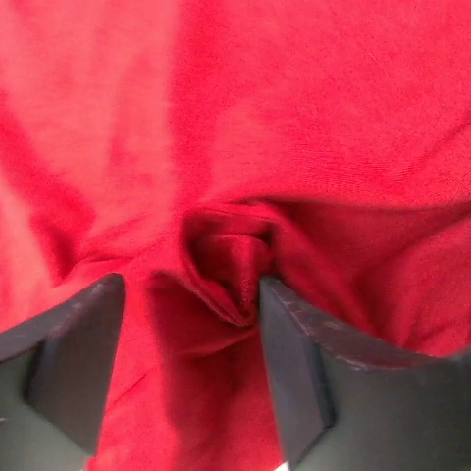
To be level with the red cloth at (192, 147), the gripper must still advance 1.7in.
